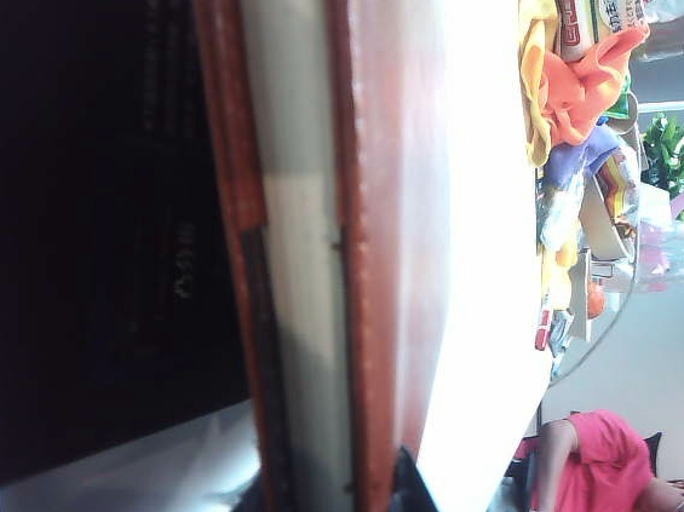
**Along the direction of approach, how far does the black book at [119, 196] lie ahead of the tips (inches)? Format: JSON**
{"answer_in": 1.9}

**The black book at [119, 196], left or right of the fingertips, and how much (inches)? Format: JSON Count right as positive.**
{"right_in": -2.1}

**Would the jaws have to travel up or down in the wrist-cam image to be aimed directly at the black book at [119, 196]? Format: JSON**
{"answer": "up"}

